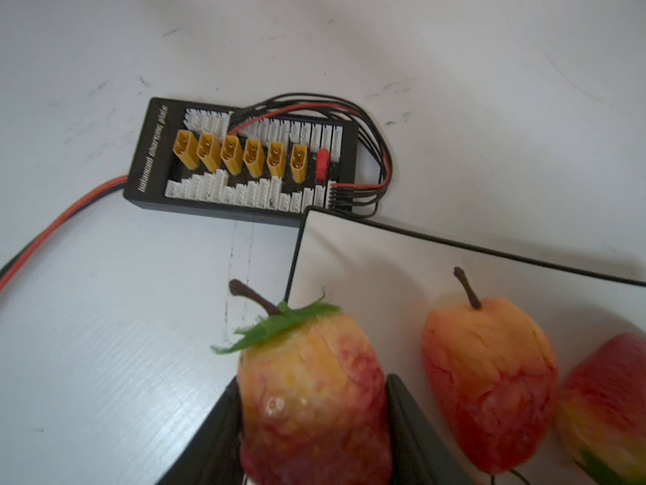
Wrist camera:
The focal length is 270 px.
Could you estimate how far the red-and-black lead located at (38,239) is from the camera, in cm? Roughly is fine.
About 16 cm from the camera.
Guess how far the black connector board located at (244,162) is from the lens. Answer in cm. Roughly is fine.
I'd say 17 cm.
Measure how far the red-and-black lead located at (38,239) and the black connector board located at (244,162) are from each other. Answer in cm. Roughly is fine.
approx 13 cm
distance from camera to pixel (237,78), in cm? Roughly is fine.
Close to 20 cm.
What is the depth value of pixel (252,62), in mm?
Its depth is about 201 mm.
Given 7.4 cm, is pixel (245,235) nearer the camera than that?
no
